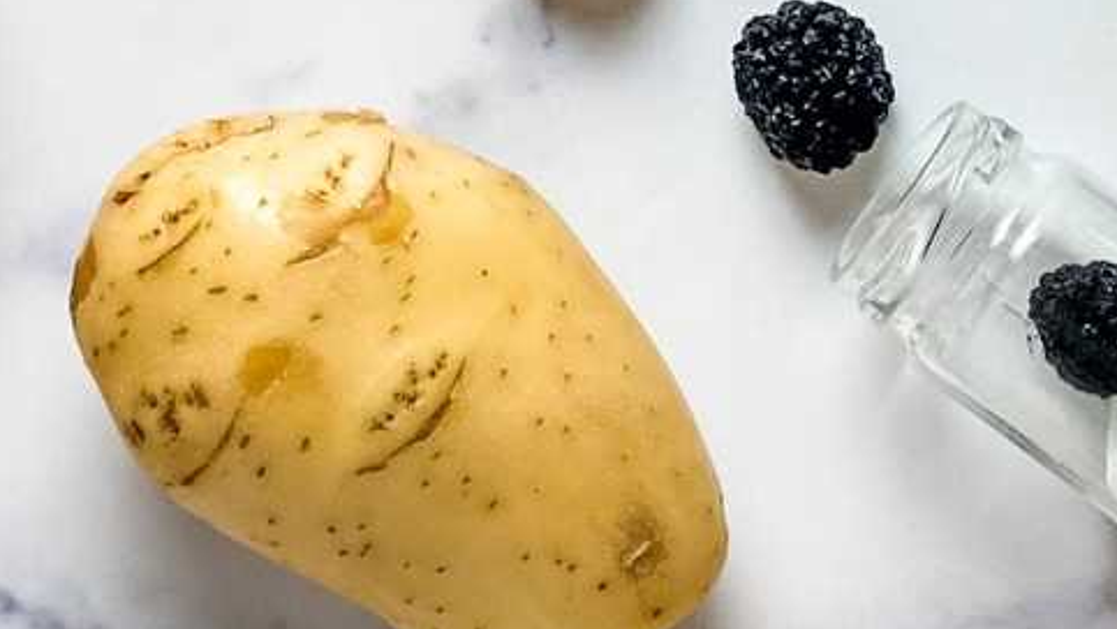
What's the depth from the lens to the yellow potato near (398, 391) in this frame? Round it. 0.58 metres.
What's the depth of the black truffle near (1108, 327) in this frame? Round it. 0.59 metres.
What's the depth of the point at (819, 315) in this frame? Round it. 0.63 metres.
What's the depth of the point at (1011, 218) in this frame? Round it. 0.62 metres.
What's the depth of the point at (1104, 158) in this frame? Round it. 0.63 metres.
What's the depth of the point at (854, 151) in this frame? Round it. 0.61 metres.
